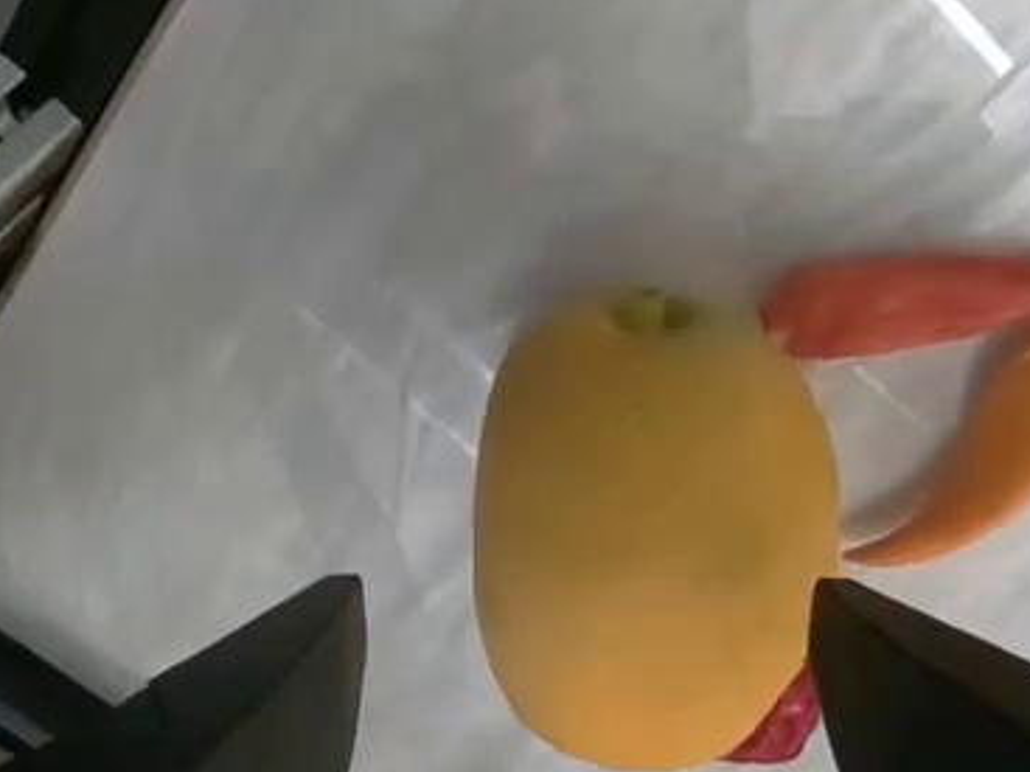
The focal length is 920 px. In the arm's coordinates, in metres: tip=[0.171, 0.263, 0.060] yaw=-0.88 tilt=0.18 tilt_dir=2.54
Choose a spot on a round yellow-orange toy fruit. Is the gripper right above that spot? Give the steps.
Round yellow-orange toy fruit: at (655, 529)
Where the gripper would land: (607, 575)
Error right in the picture ~ 0.006 m
Error up in the picture ~ 0.006 m
Picture right, in the arm's axes = (cos(yaw), sin(yaw)) = (cos(-0.88), sin(-0.88)) = (0.637, -0.771)
Picture up, in the arm's axes = (-sin(yaw), cos(yaw)) = (0.771, 0.637)
Move = error right * picture right + error up * picture up = 0.006 * (0.637, -0.771) + 0.006 * (0.771, 0.637) = (0.008, -0.001) m
Goal = tip + move = (0.171, 0.263) + (0.008, -0.001) = (0.179, 0.262) m
Length of the move = sqrt(0.008**2 + (-0.001)**2) = 0.008 m
Lined up (within 0.02 m)? 0.008 < 0.02, so yes
